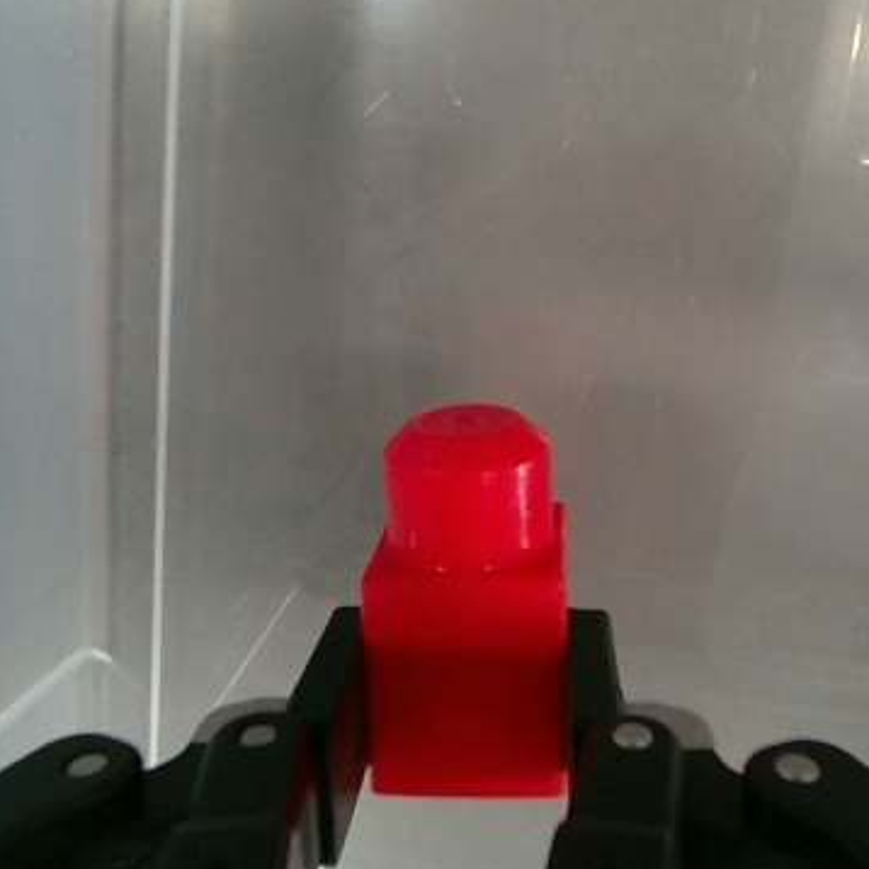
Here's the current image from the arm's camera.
The width of the red block is 31 millimeters.
From one end to the other, the red block is roughly 61 millimeters.
